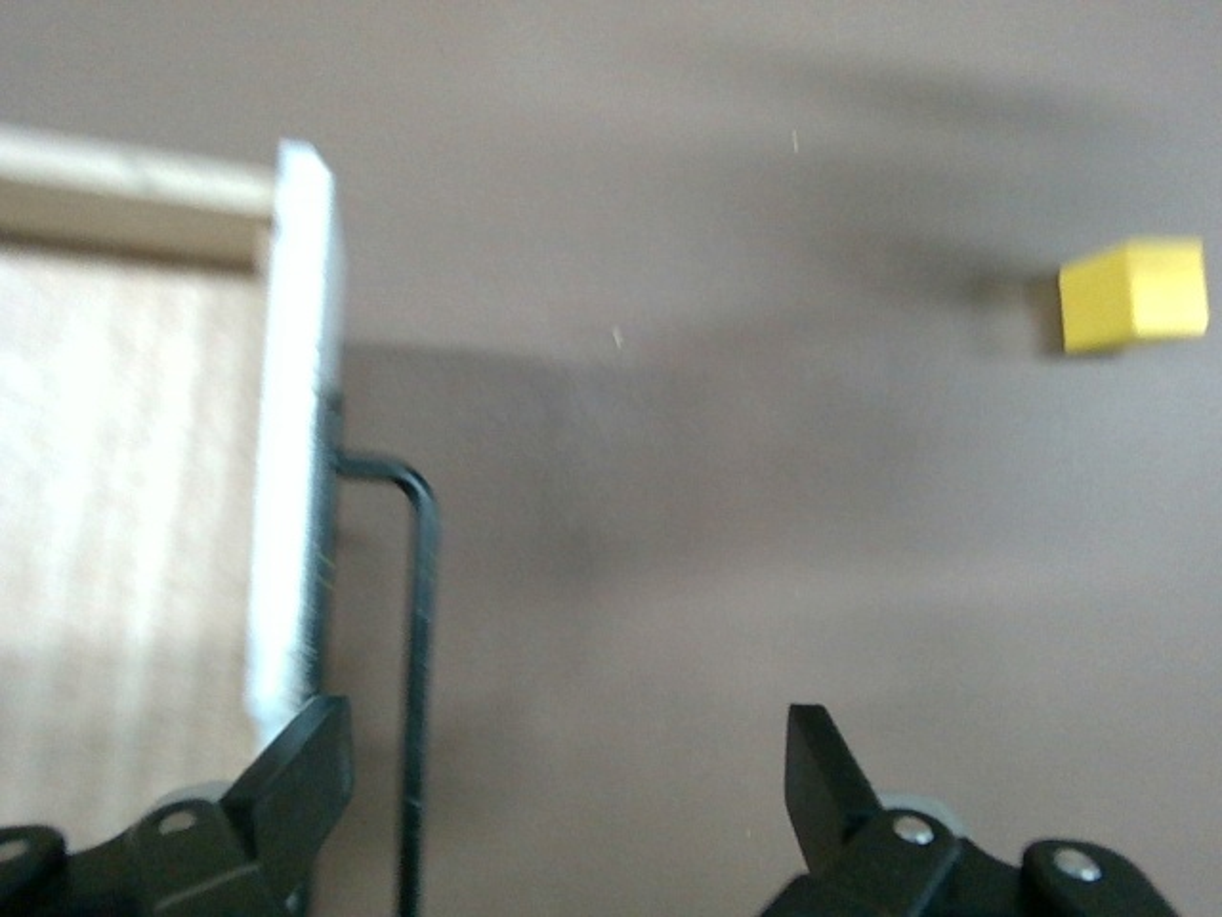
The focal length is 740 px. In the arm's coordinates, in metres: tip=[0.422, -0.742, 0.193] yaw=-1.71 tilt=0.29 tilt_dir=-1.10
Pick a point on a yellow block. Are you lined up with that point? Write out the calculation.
Yellow block: at (1138, 291)
Spot straight below the gripper: (499, 626)
Error right in the picture ≈ 0.348 m
Error up in the picture ≈ 0.171 m
Picture right, in the arm's axes = (cos(yaw), sin(yaw)) = (cos(-1.71), sin(-1.71)) = (-0.139, -0.990)
Picture up, in the arm's axes = (-sin(yaw), cos(yaw)) = (0.990, -0.139)
Move = error right × picture right + error up × picture up = 0.348 × (-0.139, -0.990) + 0.171 × (0.990, -0.139) = (0.121, -0.368) m
New position = tip + move = (0.422, -0.742) + (0.121, -0.368) = (0.543, -1.110) m
Length of the move = √(0.121² + (-0.368)²) = 0.387 m
Lined up (within 0.02 m)? 0.387 ≥ 0.02, so no
